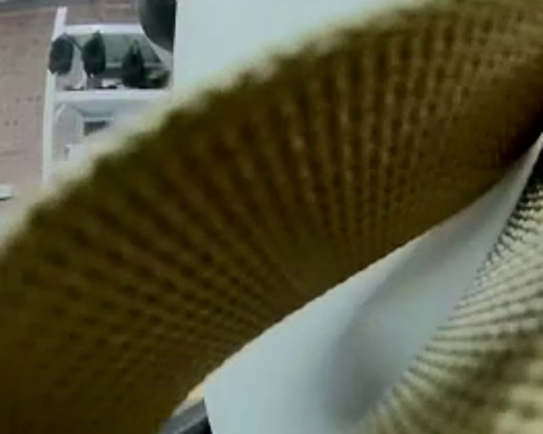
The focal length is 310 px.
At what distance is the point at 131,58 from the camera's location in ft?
6.078

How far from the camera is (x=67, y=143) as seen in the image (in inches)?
93.79

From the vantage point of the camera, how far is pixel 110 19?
2444 mm

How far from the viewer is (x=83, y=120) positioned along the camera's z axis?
2.397 meters
